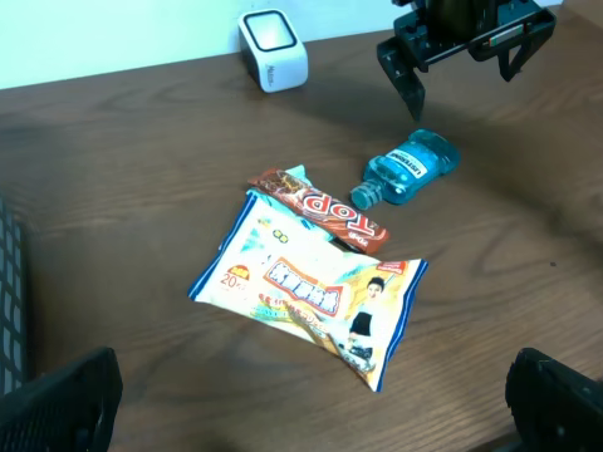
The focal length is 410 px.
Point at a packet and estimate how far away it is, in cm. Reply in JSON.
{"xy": [312, 202], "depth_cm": 48.5}
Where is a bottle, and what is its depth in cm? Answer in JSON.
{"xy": [423, 158], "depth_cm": 55.6}
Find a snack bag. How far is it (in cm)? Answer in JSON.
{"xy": [323, 293], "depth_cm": 42.1}
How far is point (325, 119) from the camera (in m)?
0.652
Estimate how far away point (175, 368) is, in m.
0.396
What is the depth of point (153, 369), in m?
0.394
